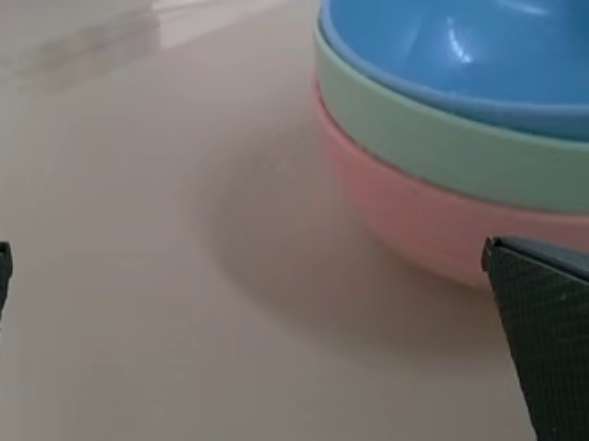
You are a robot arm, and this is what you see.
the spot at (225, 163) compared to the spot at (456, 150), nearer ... the spot at (456, 150)
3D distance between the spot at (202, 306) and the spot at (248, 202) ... 0.057 m
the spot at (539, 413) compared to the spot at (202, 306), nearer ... the spot at (539, 413)
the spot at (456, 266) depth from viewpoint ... 0.211 m
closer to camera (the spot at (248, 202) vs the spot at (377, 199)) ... the spot at (377, 199)
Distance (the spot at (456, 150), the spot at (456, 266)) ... 0.042 m
